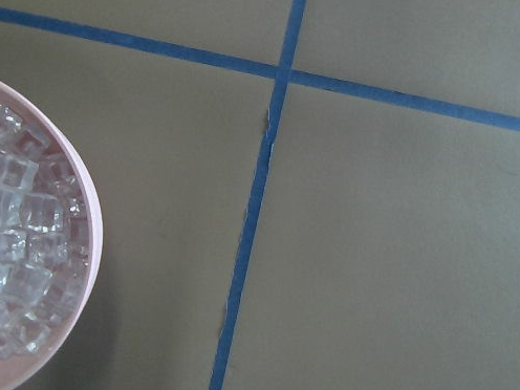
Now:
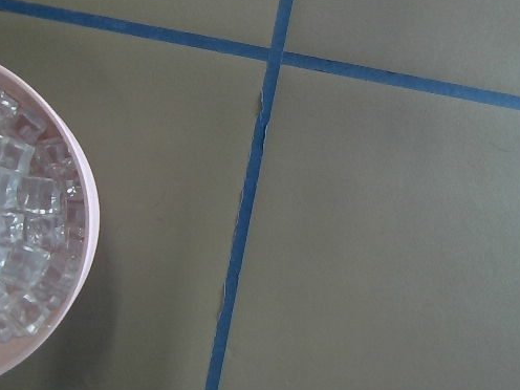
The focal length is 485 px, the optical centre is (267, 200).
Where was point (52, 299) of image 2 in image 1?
[53, 317]
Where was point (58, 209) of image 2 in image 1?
[60, 226]
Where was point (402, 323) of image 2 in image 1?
[404, 345]
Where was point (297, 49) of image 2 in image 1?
[305, 68]
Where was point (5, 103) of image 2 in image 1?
[10, 118]
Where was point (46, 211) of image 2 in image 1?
[49, 228]
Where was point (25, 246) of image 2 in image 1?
[27, 265]
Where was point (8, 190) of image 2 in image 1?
[11, 207]
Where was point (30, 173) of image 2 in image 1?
[33, 189]
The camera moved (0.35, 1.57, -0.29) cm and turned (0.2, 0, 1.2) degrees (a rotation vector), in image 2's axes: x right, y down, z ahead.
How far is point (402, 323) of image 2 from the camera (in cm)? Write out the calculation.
Match in image 1: (404, 345)
Lens distortion: small
With the camera's turn undone = (404, 345) rotated by (-0.2, 0, -1.2) degrees = (407, 344)
Parallax in y = 344 − 323 = 21 px
Pixels from centre = 344 − 200 = 144 px
Depth = (focal length × move down − pixels from centre × move ahead) / parallax = (485 × 1.57 − 144 × (-0.29)) / 21 = (761.45 − (-41.76)) / 21 = 803.21 / 21 = 38.2 cm
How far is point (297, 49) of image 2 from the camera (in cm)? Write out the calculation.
Match in image 1: (305, 68)
Lens distortion: small
With the camera's turn undone = (305, 68) rotated by (-0.2, 0, -1.2) degrees = (302, 69)
Parallax in y = 69 − 49 = 20 px
Pixels from centre = 69 − 200 = -131 px
Depth = (focal length × move down − pixels from centre × move ahead) / parallax = (485 × 1.57 − (-131) × (-0.29)) / 20 = (761.45 − 37.99) / 20 = 723.46 / 20 = 36.2 cm
